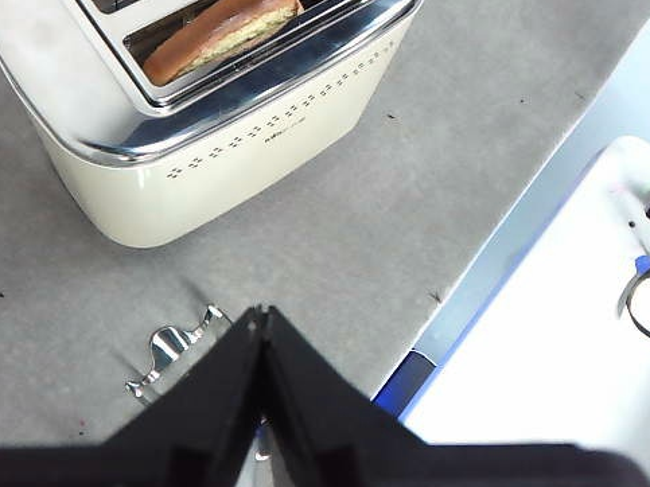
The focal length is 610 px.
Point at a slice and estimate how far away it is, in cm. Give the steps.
Position in the image: (225, 24)
Edge pixels: (206, 8), (234, 54)
Apparent span = sqrt((234 - 206)**2 + (54 - 8)**2) = 54 px
Actual span ~ 2.7 cm
Distance from the camera = focal length * actual span / apparent span = 610 * 2.7 / 54 = 30.5 cm
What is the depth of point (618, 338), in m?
0.494
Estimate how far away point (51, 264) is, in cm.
46.4
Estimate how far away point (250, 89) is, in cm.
32.6
